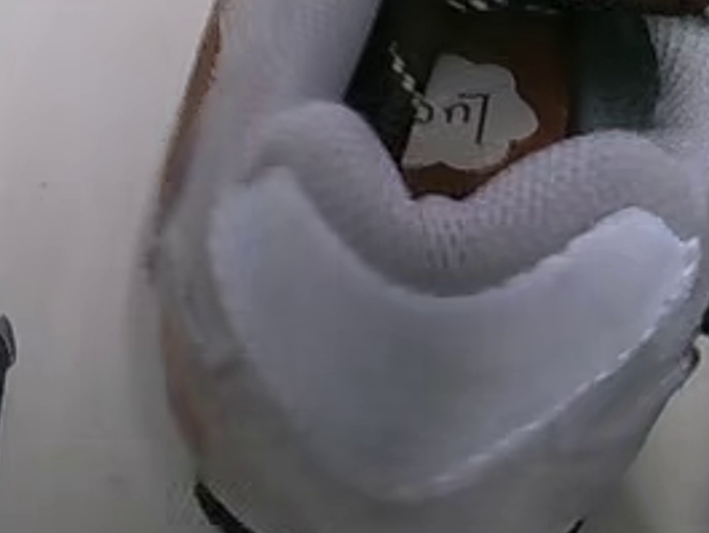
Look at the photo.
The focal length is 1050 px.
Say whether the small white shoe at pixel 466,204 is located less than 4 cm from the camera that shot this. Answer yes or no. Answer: no
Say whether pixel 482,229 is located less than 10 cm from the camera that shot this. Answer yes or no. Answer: yes
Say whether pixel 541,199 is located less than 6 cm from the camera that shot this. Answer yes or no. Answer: no
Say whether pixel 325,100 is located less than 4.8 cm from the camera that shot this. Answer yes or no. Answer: no
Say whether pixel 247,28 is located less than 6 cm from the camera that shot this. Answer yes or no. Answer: no
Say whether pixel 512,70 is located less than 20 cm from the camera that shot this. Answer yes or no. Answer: yes
